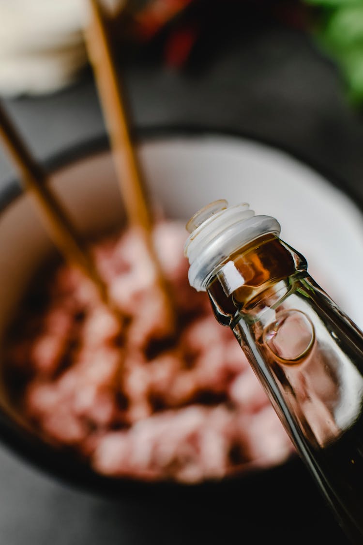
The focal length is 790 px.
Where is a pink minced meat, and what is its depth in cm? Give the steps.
Position in the image: (143, 372)
Endpoints: (46, 291), (265, 466)
Size in pixels = sqrt((265 - 46)^2 + (466 - 291)^2) = 280 px
Real size ≈ 13.0 cm
Distance = focal length * real size / size in pixels = 790 * 13.0 / 280 = 36.7 cm
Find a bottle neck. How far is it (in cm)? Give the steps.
Position in the image: (252, 276)
Endpoints: (212, 305), (289, 247)
Size in pixels = sqrt((289 - 212)^2 + (305 - 247)^2) = 96 px
Real size ≈ 2.8 cm
Distance = focal length * real size / size in pixels = 790 * 2.8 / 96 = 23.0 cm
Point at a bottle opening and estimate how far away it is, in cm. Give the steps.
Position in the image: (221, 237)
Endpoints: (188, 273), (253, 210)
Size in pixels = sqrt((253 - 188)^2 + (273 - 210)^2) = 91 px
Real size ≈ 2.5 cm
Distance = focal length * real size / size in pixels = 790 * 2.5 / 91 = 21.7 cm
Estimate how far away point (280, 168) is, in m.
0.371
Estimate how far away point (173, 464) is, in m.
0.339
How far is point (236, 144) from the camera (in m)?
0.378
